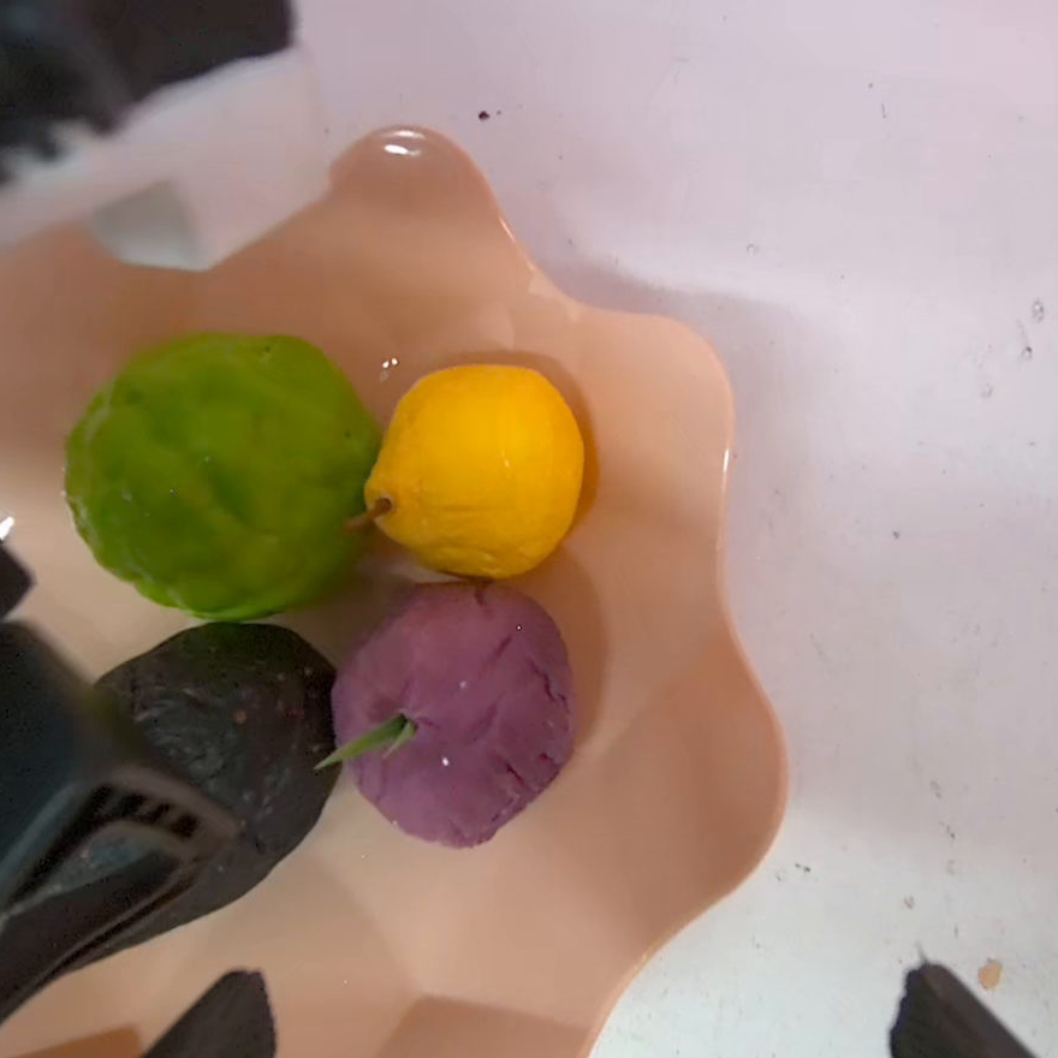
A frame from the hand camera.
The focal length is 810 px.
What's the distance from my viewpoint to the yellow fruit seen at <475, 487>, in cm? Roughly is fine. roughly 19 centimetres
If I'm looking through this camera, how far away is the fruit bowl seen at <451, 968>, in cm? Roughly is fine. roughly 19 centimetres
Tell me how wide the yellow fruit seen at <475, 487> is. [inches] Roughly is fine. roughly 2 inches
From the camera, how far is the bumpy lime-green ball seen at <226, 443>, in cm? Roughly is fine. roughly 18 centimetres
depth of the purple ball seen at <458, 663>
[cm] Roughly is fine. roughly 18 centimetres
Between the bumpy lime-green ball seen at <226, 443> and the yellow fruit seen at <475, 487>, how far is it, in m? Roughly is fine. roughly 0.06 metres
